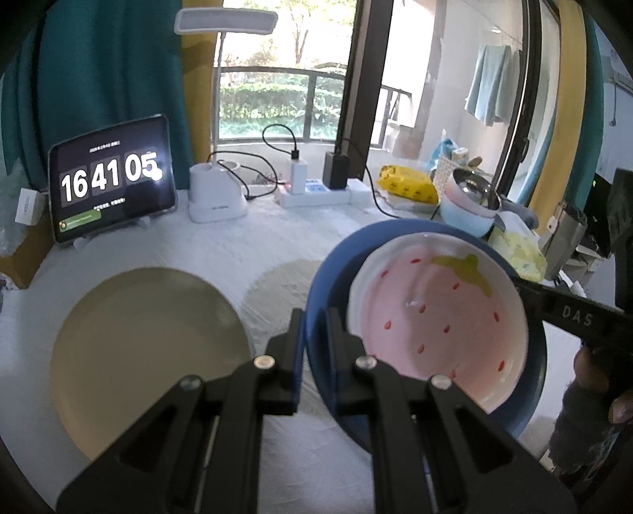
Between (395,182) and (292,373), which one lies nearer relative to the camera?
(292,373)

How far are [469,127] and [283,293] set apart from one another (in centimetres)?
263.6

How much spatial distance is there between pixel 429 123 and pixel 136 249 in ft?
8.183

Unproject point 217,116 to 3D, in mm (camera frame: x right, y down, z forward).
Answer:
(-751, -1082, 1552)

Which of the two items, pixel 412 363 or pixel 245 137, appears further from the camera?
pixel 245 137

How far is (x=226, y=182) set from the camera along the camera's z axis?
0.376 metres

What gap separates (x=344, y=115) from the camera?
0.550 metres

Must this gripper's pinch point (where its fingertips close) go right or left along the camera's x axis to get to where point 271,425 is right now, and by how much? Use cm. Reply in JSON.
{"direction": "left", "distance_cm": 3.3}

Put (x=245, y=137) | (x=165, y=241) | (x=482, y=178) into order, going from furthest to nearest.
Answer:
(x=245, y=137) > (x=482, y=178) > (x=165, y=241)

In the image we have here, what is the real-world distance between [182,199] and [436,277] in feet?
1.419

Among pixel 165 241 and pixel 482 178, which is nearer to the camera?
pixel 165 241

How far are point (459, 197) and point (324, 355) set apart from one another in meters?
0.385

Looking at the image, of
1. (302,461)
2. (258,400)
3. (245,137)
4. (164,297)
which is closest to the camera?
(258,400)

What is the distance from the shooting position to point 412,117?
6.237 ft

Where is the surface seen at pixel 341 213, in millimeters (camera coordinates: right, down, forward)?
(48, -74, 428)

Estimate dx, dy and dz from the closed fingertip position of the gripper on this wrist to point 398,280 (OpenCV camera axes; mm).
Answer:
(56, -18, 25)

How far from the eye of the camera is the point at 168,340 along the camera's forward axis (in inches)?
7.22

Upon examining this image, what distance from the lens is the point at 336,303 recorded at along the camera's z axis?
0.435 ft

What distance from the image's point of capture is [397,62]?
5.275 ft

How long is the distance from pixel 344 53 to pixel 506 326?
2146mm

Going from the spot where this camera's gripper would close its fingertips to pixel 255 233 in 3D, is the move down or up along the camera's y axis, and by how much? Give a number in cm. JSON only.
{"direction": "up", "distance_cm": 6.6}

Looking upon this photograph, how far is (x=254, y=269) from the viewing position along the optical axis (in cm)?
29.1

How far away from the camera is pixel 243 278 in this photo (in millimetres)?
275

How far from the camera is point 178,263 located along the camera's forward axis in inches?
10.86

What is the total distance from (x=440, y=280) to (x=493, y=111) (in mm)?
1839

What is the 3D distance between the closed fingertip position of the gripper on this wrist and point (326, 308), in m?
0.011

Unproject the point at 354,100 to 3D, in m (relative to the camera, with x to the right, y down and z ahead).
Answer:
(0.099, -0.380, 0.502)
